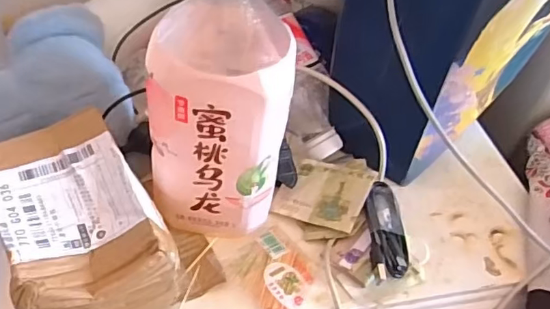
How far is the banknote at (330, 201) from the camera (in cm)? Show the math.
Edge pixels: (277, 191), (359, 217)
Real span: about 7.0 cm
Span in the image = sqrt((359 - 277)^2 + (217 - 191)^2) = 86 px
Focal length: about 520 px
Distance from the camera = focal length * real span / span in the image = 520 * 7.0 / 86 = 42.3 cm
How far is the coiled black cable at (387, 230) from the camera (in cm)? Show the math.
Edge pixels: (379, 181), (393, 279)
Real span: about 7.6 cm
Span in the image = sqrt((393 - 379)^2 + (279 - 181)^2) = 99 px
Distance from the camera = focal length * real span / span in the image = 520 * 7.6 / 99 = 39.9 cm
